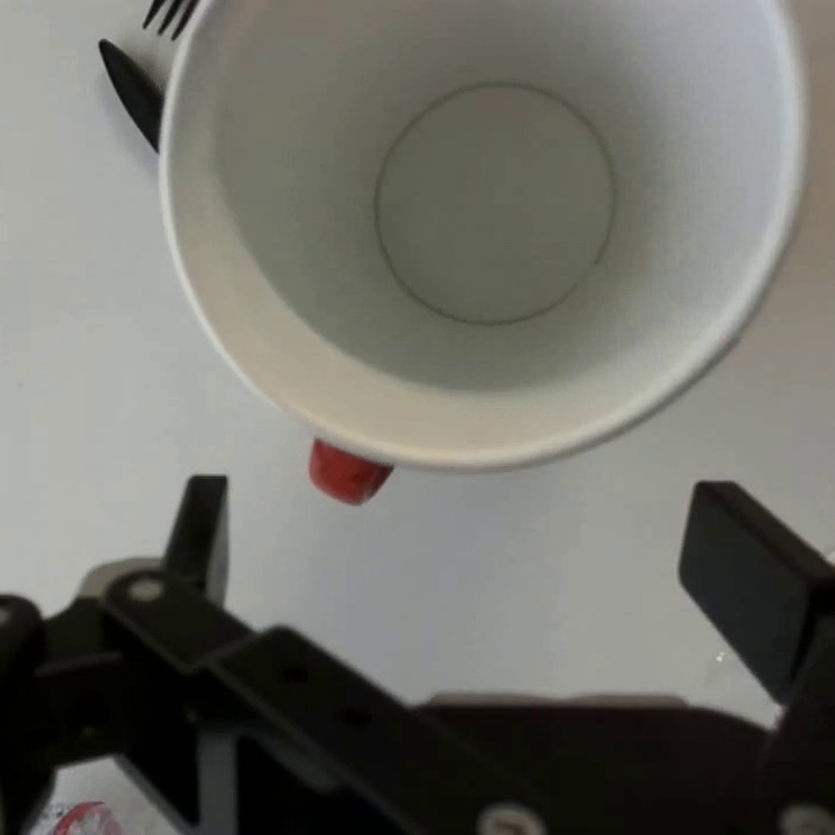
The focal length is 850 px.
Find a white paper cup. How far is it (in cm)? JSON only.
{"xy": [483, 178], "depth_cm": 24.2}
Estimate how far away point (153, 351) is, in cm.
29.6
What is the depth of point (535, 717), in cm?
9.4
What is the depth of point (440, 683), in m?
0.28
